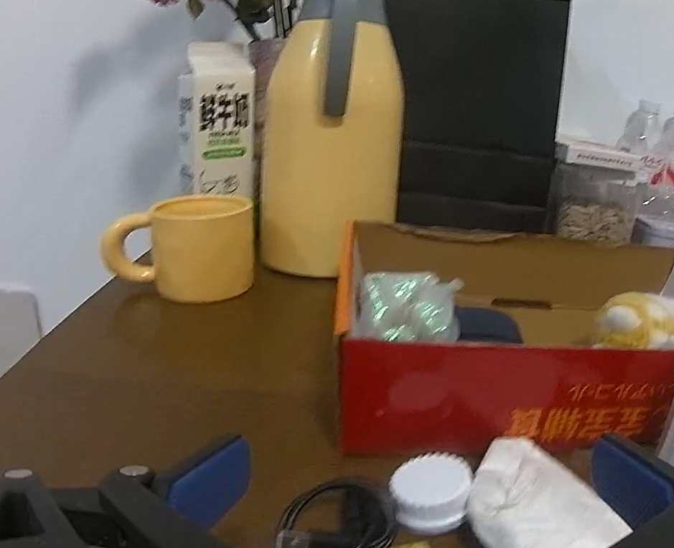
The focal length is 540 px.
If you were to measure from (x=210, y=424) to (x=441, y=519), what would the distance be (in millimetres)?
144

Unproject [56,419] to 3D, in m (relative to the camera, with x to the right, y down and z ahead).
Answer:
(-0.176, 0.084, 0.290)

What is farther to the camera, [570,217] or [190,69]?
[570,217]

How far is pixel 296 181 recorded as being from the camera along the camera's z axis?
497 millimetres

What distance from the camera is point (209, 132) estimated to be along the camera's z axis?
1.866 ft

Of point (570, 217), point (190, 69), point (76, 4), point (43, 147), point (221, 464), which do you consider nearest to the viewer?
point (221, 464)

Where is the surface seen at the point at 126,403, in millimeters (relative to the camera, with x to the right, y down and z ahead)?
(-134, 78, 311)

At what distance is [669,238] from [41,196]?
95.1 centimetres

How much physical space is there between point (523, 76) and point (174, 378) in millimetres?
496

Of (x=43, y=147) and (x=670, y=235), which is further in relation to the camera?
(x=43, y=147)

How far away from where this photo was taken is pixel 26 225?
0.82m

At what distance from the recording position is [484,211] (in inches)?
24.60

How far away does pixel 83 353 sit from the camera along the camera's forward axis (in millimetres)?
366

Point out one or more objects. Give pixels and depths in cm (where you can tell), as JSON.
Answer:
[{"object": "red cardboard box", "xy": [497, 401], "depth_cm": 25.2}, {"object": "coiled black USB cable", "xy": [337, 526]}, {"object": "wooden table", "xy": [153, 358], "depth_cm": 36.5}]

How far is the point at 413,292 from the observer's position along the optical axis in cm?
30.6

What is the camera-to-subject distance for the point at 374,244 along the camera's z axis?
46.1cm

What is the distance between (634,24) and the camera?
624 millimetres

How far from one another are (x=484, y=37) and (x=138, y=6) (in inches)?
19.84
